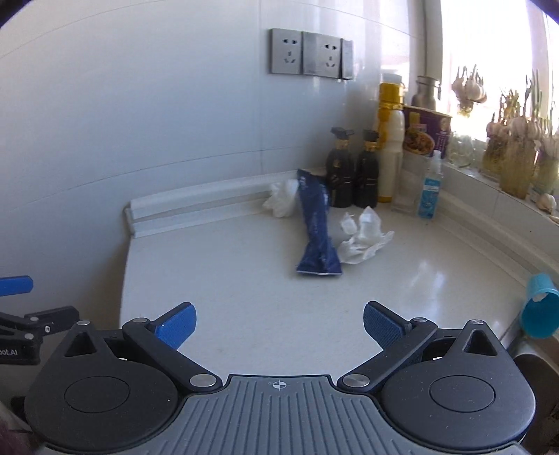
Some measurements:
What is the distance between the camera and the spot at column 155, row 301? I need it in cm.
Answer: It's 27.8cm away.
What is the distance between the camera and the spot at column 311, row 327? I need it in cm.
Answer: The depth is 25.4cm.
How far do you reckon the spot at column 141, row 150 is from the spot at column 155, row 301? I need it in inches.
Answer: About 9.8in.
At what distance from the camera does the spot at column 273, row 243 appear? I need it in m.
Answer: Depth: 0.390m.
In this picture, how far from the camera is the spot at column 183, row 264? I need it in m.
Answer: It's about 0.344m away.
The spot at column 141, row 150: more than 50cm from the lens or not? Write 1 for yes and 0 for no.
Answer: 0
